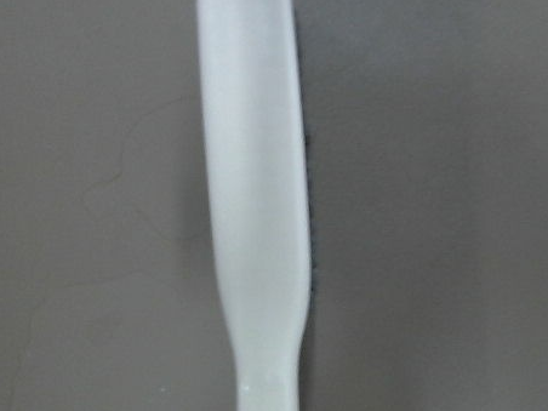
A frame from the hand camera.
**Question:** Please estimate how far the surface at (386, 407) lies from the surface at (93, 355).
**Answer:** roughly 5.9 inches

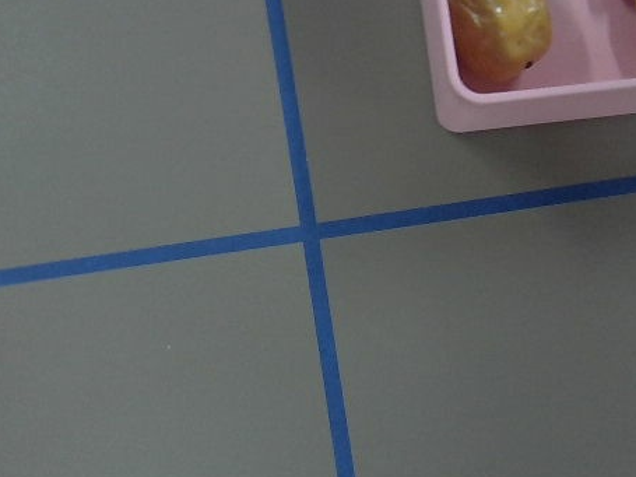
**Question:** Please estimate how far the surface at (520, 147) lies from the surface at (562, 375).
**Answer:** roughly 5.2 inches

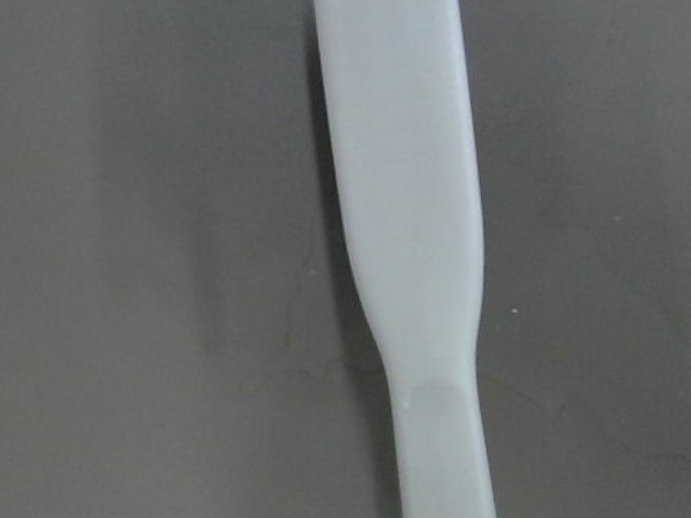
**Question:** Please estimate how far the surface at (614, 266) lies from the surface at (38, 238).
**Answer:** roughly 8.0 inches

